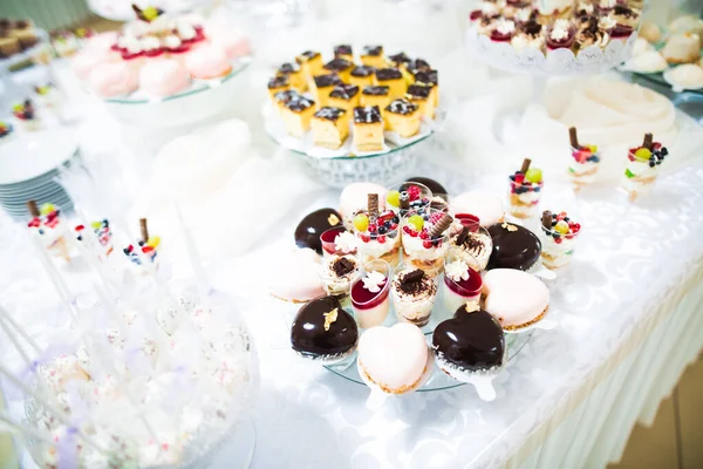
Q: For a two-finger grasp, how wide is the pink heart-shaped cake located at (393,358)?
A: Maybe 6.8 cm.
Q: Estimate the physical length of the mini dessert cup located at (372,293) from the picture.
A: Roughly 7.4 cm.
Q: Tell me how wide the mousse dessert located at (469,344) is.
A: About 7.3 cm, judging by the image.
